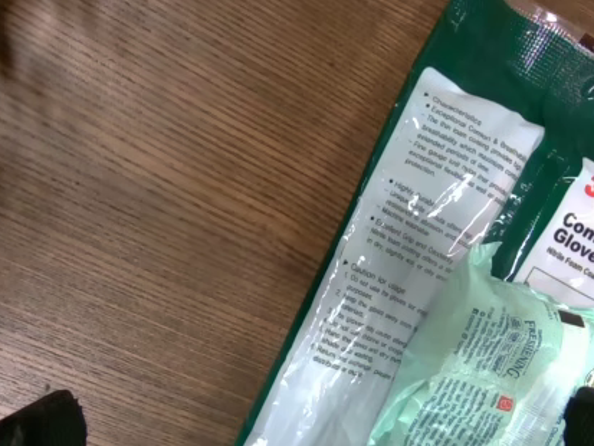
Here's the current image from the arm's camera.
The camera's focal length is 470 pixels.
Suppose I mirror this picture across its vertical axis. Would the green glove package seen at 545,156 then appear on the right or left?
left
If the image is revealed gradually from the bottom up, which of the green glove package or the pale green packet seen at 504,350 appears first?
the pale green packet
